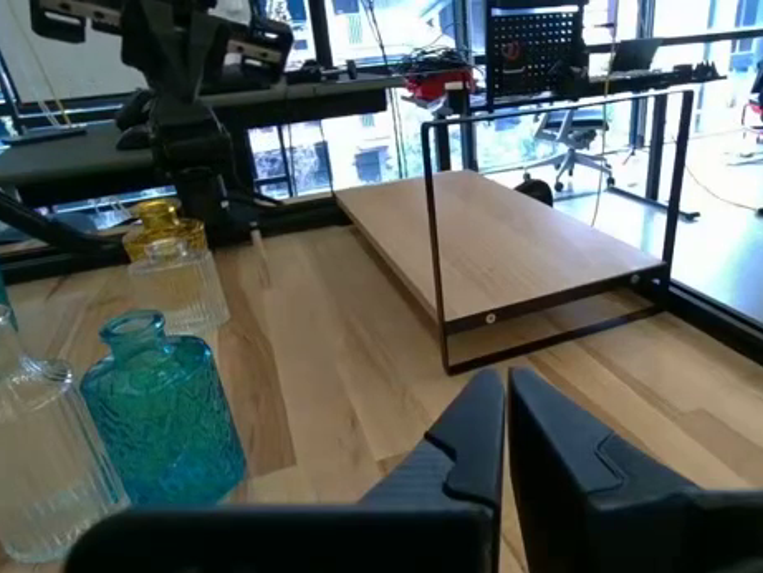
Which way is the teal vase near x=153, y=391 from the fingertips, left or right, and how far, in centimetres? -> 15.9 left
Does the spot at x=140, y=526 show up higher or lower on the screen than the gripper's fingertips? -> lower
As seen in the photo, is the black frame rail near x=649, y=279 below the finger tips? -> no
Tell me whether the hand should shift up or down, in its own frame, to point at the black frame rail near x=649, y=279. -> down
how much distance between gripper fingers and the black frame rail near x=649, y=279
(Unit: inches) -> 14.8
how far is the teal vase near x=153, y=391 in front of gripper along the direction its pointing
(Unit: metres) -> 0.134
